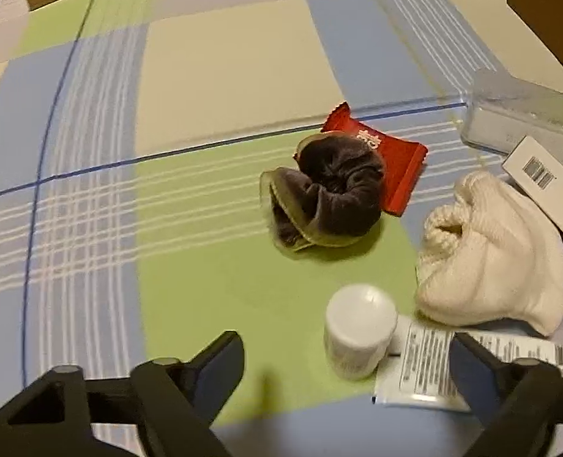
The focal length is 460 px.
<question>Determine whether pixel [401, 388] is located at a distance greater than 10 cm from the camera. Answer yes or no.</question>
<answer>yes</answer>
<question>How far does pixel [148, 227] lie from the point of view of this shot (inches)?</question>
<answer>About 9.9 in.</answer>
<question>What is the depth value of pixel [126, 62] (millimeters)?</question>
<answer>The camera is 342 mm from pixel [126, 62].</answer>
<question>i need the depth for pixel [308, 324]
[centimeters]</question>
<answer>That's 21.5 cm.</answer>
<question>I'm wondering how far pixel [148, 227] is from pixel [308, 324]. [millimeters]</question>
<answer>approx 107 mm</answer>
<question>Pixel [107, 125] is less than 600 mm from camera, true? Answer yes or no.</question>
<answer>yes</answer>
